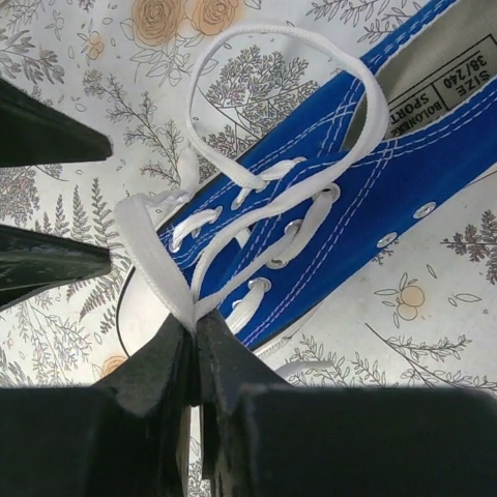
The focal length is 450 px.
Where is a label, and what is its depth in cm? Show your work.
Location: (460, 78)
Edges: (431, 73), (454, 106)
Apparent size = sqrt((454 - 431)^2 + (106 - 73)^2) = 40 px
Physical size ≈ 1.2 cm
Distance = focal length * physical size / apparent size = 450 * 1.2 / 40 = 13.5 cm
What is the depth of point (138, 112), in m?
0.279
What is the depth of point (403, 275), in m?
0.205
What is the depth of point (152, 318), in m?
0.280
